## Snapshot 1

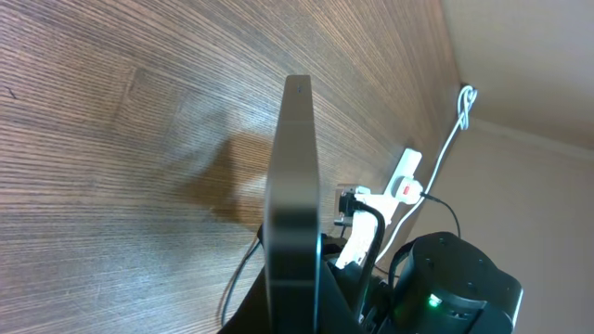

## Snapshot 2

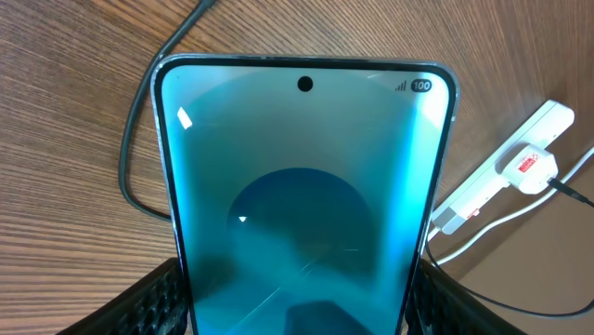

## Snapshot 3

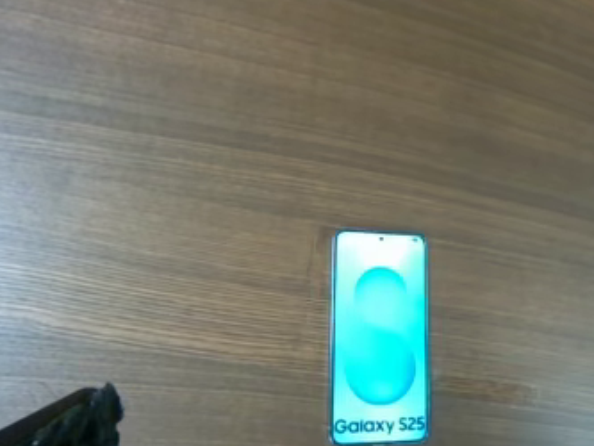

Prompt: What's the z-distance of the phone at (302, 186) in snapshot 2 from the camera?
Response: 3.0 inches

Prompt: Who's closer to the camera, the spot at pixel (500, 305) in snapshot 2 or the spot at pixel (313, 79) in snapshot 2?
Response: the spot at pixel (313, 79) in snapshot 2

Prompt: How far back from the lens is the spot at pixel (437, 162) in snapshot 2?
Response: 2.8 inches

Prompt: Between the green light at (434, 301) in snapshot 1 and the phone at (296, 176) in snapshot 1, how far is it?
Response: 6.9 inches

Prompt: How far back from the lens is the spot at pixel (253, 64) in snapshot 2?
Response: 2.5 inches

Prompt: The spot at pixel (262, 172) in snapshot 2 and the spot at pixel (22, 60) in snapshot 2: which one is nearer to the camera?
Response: the spot at pixel (262, 172) in snapshot 2

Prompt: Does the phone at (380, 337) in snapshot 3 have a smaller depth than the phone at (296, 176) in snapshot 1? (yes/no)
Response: no

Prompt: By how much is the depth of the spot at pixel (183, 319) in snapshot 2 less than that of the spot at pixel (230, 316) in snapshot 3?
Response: 12.1 inches

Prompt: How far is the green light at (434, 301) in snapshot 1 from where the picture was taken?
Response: 7.4 inches

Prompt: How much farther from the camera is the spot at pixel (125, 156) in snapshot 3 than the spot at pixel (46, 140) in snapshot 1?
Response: 9.4 inches

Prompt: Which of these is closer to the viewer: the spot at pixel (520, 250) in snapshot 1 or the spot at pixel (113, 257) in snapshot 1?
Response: the spot at pixel (113, 257) in snapshot 1

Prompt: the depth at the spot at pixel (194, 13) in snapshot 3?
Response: 16.9 inches

